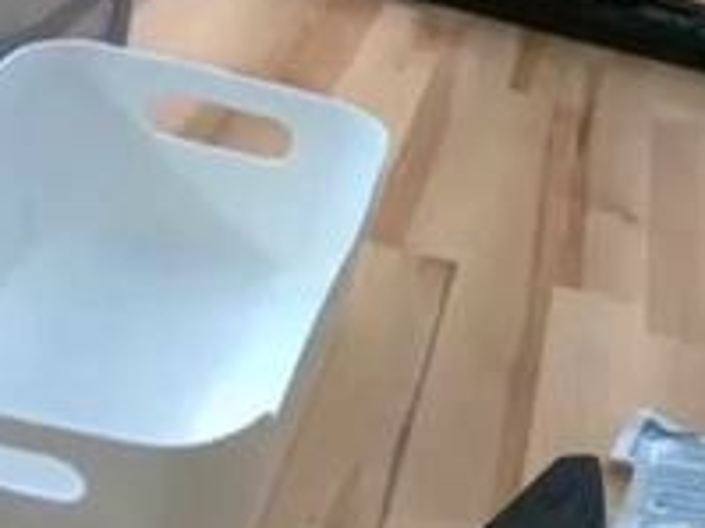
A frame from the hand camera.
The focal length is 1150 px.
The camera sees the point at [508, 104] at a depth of 0.53 m.
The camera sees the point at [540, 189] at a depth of 0.48 m.
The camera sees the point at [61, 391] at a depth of 0.38 m.
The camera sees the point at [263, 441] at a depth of 0.30 m.
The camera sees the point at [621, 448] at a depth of 0.37 m.
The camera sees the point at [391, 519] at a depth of 0.35 m.
